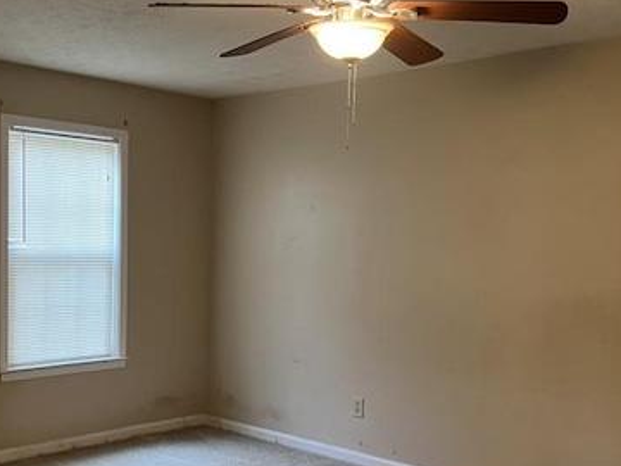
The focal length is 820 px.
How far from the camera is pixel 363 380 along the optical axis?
193 inches

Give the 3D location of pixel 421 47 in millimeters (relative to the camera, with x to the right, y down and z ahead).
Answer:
(371, -618, 2827)

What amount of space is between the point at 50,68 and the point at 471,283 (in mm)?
2695

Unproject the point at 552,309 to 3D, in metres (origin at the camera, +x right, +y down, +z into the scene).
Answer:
(1.20, 0.38, 4.13)

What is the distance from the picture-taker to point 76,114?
16.4 feet

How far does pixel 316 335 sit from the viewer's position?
516cm

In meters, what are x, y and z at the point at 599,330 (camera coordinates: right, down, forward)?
(1.38, 0.47, 3.97)

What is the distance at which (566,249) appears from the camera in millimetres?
4082

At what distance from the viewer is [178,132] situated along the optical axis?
5.61 meters

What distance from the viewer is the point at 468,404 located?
14.5 feet

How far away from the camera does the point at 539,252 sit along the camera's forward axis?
417 cm

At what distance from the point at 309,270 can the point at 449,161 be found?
1188 mm

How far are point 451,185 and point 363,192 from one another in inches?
23.7

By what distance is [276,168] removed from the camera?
213 inches

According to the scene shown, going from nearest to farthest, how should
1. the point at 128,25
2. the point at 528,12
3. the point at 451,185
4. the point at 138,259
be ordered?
the point at 528,12 → the point at 128,25 → the point at 451,185 → the point at 138,259

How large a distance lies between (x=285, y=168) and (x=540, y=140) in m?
1.75

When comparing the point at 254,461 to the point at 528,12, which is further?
the point at 254,461

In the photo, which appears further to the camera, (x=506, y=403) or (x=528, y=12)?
(x=506, y=403)

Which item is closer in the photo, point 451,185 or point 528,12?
point 528,12

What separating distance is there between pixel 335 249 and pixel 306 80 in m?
1.03

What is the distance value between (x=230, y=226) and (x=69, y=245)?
3.74 feet

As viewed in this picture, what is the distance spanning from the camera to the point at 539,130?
4.20m

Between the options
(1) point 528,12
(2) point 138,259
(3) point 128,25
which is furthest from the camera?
(2) point 138,259
